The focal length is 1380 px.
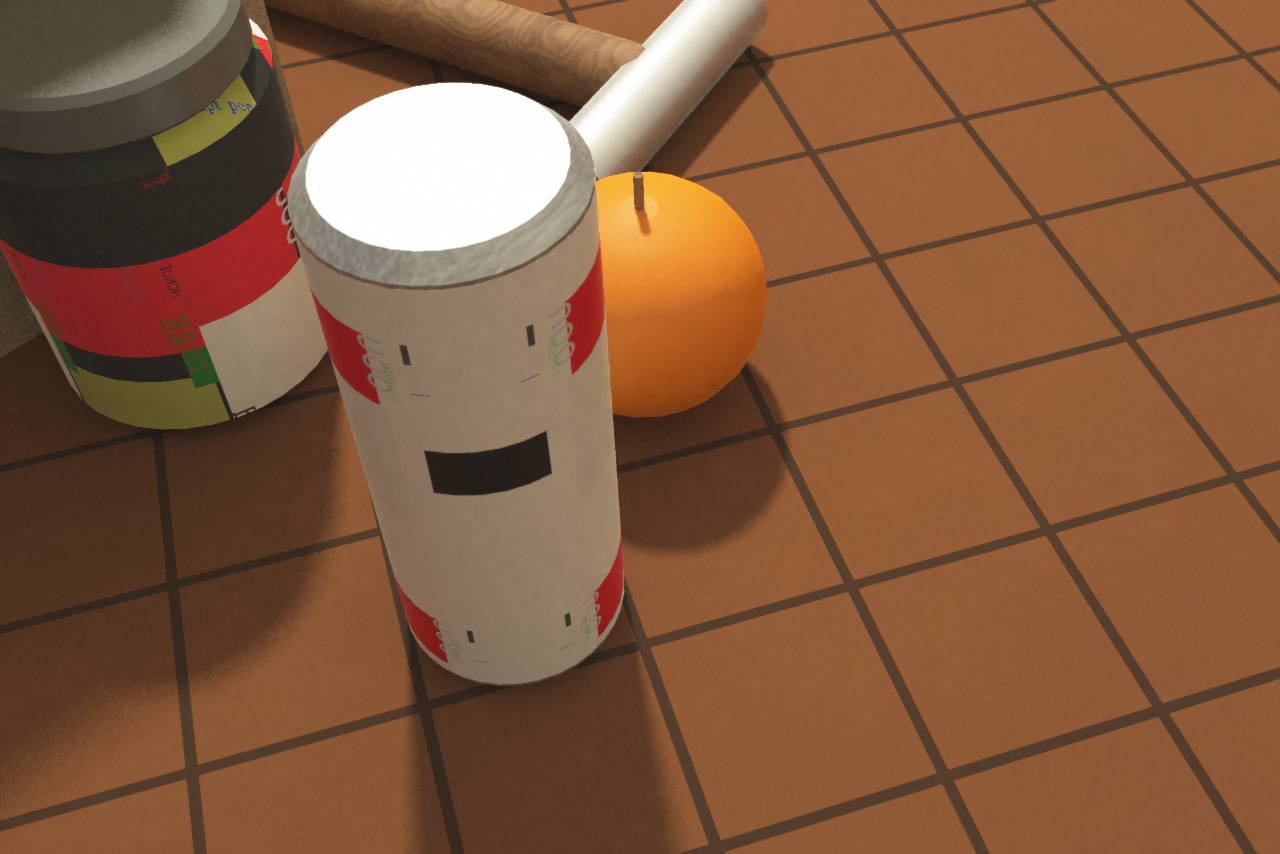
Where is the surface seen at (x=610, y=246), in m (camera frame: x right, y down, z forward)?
(-0.007, -0.044, 0.334)

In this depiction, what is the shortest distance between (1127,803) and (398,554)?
6.51 inches

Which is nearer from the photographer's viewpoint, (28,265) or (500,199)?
(500,199)

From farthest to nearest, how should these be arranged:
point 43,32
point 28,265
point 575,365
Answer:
point 28,265, point 43,32, point 575,365

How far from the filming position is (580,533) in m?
0.286

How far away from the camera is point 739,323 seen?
343 millimetres

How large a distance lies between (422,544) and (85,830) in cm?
10.3

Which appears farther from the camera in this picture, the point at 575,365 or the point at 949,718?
the point at 949,718

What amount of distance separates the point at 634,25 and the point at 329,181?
0.287m

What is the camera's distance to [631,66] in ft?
1.429

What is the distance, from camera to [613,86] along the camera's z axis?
1.406 ft

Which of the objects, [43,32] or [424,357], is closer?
[424,357]

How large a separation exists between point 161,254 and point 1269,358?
29.2 cm

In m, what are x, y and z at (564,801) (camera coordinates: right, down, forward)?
(-0.017, 0.082, 0.302)

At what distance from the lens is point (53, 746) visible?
31.5cm

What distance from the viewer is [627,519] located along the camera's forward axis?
352 mm

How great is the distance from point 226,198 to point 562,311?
4.95 inches

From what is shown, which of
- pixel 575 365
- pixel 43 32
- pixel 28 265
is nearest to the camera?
pixel 575 365

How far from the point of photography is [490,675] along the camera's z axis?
314mm

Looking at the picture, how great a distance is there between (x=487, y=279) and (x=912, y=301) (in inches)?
8.09

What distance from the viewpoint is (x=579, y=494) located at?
27.7cm

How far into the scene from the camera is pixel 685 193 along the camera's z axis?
0.345 m

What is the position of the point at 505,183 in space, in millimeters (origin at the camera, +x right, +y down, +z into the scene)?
(-23, -41, 231)
